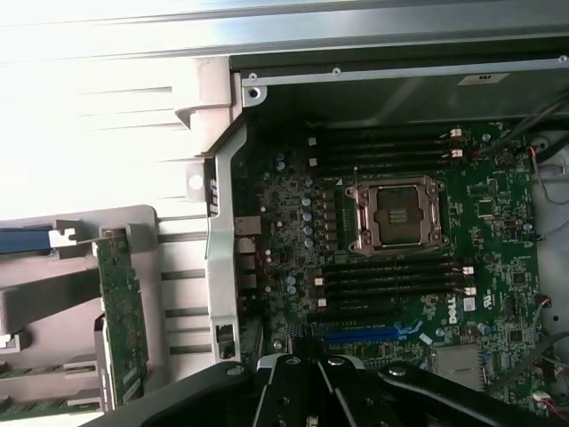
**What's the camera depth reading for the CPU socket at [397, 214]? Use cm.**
35.2 cm

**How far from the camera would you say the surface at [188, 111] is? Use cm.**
21.1 cm

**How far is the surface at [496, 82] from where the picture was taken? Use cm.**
25.7 cm

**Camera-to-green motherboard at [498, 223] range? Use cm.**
35.4 cm

